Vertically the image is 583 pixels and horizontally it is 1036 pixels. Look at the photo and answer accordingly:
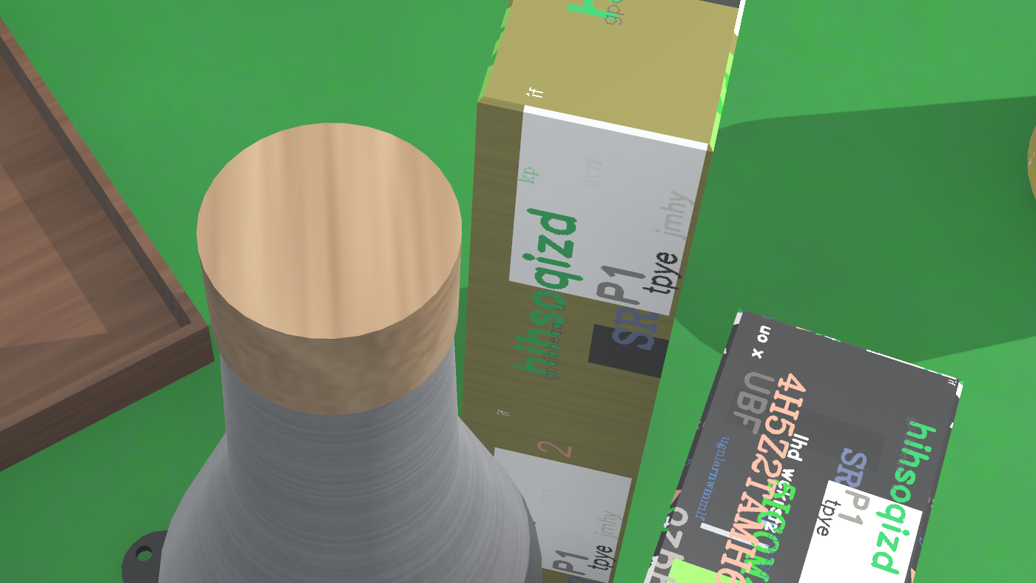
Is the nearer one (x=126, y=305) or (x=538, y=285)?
(x=538, y=285)

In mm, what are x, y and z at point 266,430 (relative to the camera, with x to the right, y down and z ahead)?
(-31, 17, 217)

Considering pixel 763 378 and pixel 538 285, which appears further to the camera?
pixel 538 285

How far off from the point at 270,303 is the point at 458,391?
0.263 meters

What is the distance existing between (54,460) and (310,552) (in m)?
0.220

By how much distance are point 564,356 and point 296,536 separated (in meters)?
0.114

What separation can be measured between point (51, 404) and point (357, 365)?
0.819ft

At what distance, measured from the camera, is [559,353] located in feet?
1.118

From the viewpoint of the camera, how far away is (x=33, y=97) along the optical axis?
49.1cm

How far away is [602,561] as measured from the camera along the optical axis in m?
0.412

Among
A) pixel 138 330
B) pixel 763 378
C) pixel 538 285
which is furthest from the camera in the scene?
pixel 138 330

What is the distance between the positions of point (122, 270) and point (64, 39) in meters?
0.086

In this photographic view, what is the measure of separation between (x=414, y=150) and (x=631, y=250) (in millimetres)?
104

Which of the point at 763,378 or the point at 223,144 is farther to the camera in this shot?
the point at 223,144

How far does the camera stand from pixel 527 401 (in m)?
0.359

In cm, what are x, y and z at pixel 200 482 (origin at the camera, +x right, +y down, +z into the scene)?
(-4.7, 2.8, 26.3)

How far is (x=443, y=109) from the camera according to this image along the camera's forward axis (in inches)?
20.00

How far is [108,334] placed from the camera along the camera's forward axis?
0.458 m

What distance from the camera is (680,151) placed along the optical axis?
0.283 m

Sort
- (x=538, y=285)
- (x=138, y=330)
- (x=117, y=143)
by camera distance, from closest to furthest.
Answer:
(x=538, y=285) → (x=138, y=330) → (x=117, y=143)

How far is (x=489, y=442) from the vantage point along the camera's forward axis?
1.235 ft

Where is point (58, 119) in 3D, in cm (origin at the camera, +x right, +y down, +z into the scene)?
(-12.3, -4.6, 47.7)

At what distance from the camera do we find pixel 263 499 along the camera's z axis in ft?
0.764
